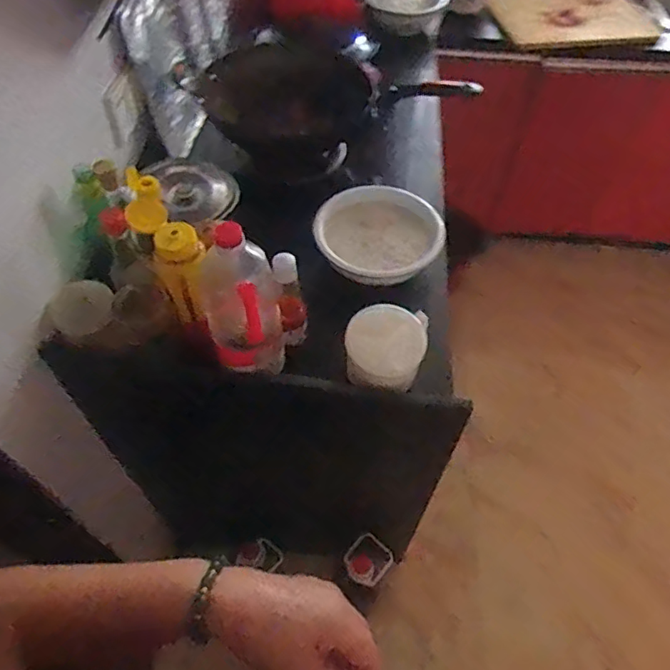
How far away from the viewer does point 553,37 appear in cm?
154.4

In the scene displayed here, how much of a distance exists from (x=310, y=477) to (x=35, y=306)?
66.1 cm

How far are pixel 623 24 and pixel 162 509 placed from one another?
1775mm

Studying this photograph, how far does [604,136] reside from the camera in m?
1.847

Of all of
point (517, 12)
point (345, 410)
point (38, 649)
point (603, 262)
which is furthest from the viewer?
point (603, 262)

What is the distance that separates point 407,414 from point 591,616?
33.34 inches

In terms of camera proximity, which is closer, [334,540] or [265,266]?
[265,266]

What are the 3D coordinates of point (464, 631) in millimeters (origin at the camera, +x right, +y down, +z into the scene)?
(331, 760, 1394)

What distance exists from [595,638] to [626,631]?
0.176 m

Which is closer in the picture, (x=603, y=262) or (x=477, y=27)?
(x=477, y=27)

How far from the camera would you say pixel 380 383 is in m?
0.780

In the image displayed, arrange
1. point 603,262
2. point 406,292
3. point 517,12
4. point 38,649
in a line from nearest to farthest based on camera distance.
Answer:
point 38,649
point 406,292
point 517,12
point 603,262

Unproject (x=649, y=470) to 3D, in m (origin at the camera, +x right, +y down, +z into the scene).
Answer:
(1.040, 0.448, 1.785)

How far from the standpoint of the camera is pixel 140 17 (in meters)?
0.916

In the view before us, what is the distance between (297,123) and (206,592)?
1.002m

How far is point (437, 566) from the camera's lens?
1475 millimetres

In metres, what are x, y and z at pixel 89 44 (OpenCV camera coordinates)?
(-0.365, -0.432, 0.809)

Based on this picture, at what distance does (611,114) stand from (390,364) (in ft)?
5.030

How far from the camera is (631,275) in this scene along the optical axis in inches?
77.45

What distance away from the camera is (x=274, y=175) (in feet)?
3.765

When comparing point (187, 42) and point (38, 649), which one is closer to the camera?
point (38, 649)

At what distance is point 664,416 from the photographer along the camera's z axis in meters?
1.845

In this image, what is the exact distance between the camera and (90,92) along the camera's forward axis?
0.862 metres
